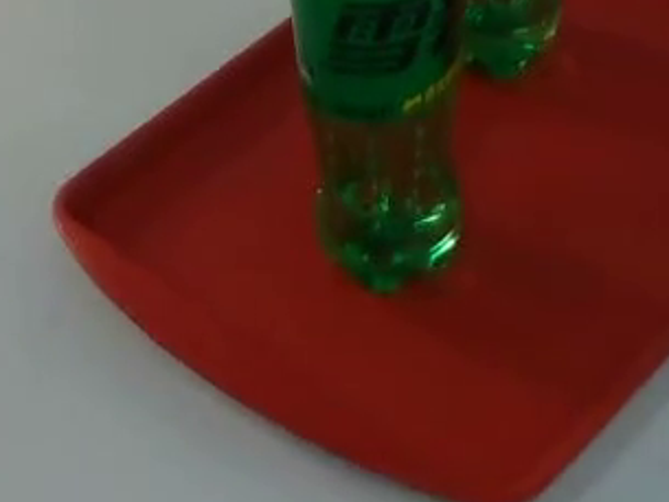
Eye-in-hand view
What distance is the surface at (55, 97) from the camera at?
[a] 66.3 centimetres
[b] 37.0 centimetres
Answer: a
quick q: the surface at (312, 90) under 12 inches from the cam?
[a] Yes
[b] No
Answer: b
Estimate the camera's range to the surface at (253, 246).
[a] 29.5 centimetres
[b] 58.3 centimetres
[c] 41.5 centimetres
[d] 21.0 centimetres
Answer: b
